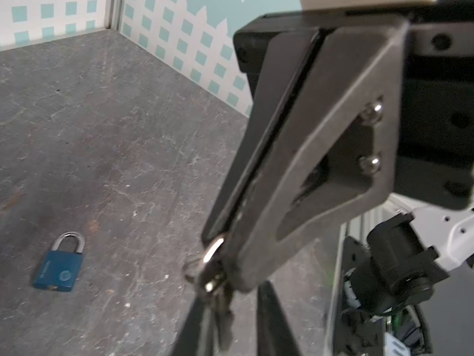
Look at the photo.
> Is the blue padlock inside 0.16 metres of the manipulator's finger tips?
No.
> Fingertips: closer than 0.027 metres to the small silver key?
Yes.
